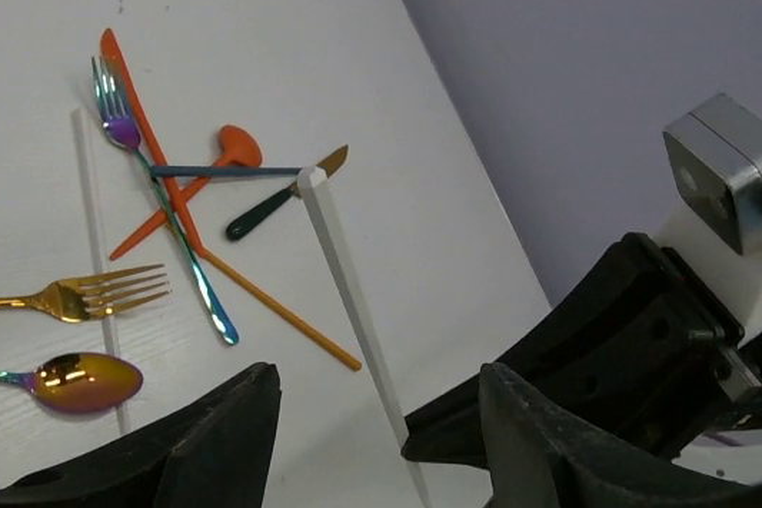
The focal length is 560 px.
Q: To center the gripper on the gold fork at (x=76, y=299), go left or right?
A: left
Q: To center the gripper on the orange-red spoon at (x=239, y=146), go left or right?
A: left
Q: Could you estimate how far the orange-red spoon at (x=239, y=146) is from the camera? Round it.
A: 45 cm
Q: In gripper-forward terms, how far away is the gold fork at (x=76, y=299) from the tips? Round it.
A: 13 cm
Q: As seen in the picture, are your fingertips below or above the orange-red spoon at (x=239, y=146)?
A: below
